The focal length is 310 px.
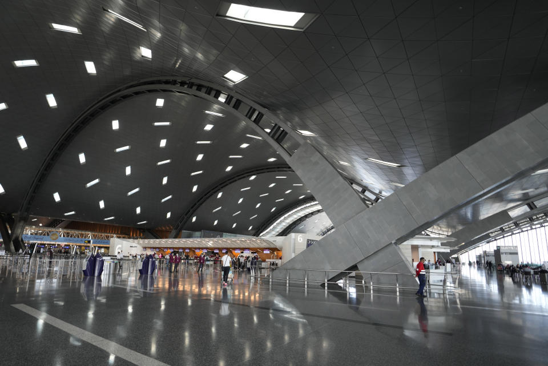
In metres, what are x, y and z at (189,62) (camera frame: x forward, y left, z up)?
(17.97, 4.88, 6.92)

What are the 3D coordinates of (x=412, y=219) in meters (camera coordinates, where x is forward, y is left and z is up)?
(13.08, -5.80, -1.52)

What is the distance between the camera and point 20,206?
123 feet

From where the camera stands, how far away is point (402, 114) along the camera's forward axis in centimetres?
1509

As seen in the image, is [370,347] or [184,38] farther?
[184,38]

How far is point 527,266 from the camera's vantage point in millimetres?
25219

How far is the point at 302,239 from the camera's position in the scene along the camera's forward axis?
3225cm

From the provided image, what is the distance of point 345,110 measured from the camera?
52.2 feet

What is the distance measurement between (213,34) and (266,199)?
53608mm

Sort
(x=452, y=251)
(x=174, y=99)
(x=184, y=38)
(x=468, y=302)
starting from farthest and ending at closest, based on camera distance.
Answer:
(x=452, y=251)
(x=174, y=99)
(x=184, y=38)
(x=468, y=302)

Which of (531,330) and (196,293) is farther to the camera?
(196,293)

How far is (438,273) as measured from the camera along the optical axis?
1527 centimetres

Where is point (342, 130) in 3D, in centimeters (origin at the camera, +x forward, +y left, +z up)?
(1862, -407, 315)

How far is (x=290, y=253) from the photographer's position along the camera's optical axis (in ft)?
107

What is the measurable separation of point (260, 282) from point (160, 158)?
1026 inches

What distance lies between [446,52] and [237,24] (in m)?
7.39

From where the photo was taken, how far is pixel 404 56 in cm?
1088

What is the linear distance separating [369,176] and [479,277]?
12799 millimetres

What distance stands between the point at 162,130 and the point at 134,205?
19.3 metres

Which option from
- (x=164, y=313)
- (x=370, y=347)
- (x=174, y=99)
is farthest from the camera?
(x=174, y=99)

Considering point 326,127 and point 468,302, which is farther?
point 326,127

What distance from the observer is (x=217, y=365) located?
12.8ft

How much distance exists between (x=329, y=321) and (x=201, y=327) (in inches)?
111
